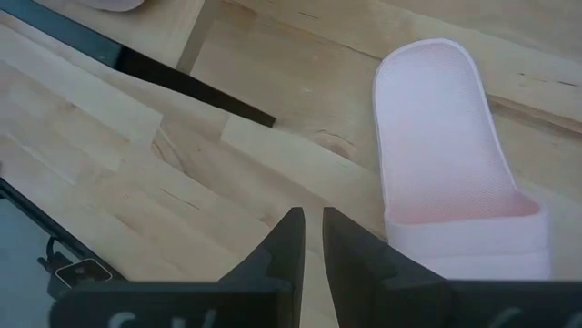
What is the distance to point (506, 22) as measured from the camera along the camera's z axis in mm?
226

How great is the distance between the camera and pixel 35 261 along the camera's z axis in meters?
0.340

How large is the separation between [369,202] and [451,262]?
0.270 feet

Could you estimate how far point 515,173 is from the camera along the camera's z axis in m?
0.222

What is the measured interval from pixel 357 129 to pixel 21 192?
46.6 cm

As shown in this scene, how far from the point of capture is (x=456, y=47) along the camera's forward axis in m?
0.207

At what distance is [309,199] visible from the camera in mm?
274

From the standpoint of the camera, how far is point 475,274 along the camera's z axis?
186 millimetres

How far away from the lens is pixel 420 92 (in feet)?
0.716

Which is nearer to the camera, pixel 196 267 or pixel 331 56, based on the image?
pixel 331 56

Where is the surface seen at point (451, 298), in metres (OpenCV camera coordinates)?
(0.021, 0.018, 0.039)

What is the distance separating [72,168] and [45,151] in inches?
2.30

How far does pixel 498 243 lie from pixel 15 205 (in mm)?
564

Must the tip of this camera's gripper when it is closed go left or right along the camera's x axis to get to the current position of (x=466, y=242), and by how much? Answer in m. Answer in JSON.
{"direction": "right", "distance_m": 0.099}

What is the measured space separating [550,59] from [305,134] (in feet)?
0.640

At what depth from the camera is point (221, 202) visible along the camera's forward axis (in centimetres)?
30.4

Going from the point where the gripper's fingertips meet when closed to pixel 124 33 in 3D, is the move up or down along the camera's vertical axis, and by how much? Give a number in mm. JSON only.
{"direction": "up", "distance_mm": 90}

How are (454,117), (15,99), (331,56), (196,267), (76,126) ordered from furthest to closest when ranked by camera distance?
(15,99), (76,126), (196,267), (331,56), (454,117)

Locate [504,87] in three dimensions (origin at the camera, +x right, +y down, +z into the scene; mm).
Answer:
(164, -59, 226)

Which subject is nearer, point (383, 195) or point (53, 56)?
point (383, 195)

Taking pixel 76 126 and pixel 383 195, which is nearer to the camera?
pixel 383 195

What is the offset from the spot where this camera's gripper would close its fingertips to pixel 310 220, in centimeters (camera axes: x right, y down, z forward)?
(0.7, 3.3, 16.4)

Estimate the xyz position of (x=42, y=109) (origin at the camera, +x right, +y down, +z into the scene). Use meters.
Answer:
(-0.339, -0.075, 0.399)

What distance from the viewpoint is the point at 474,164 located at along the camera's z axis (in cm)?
20.9

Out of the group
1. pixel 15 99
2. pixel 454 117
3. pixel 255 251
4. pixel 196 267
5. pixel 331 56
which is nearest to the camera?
pixel 255 251

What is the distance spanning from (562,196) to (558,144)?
0.124 ft

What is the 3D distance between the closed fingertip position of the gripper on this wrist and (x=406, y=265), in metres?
0.047
